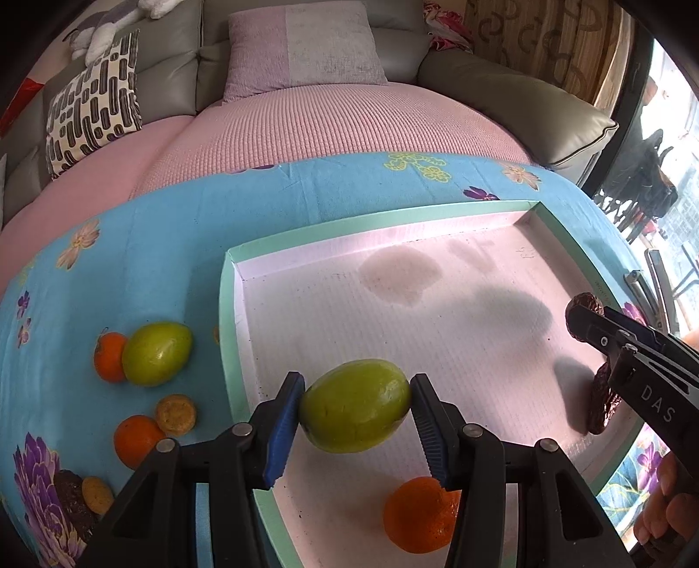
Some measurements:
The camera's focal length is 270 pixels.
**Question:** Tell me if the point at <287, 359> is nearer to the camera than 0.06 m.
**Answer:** nope

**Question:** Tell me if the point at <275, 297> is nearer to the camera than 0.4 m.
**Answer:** yep

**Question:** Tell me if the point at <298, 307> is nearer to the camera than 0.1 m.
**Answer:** nope

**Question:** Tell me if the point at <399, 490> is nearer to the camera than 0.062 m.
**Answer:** nope

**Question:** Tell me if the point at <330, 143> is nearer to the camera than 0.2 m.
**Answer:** nope

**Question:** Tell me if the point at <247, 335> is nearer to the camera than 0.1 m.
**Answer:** nope

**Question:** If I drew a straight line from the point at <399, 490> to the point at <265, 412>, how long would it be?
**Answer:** 0.07 m

